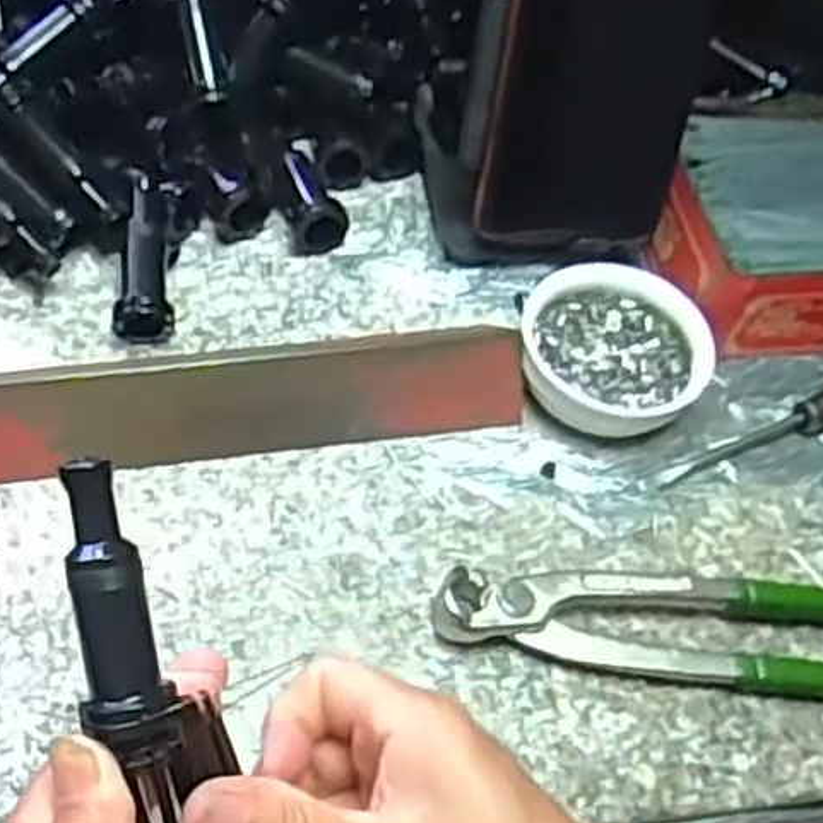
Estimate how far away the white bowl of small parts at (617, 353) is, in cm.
42.9
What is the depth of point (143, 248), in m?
0.42
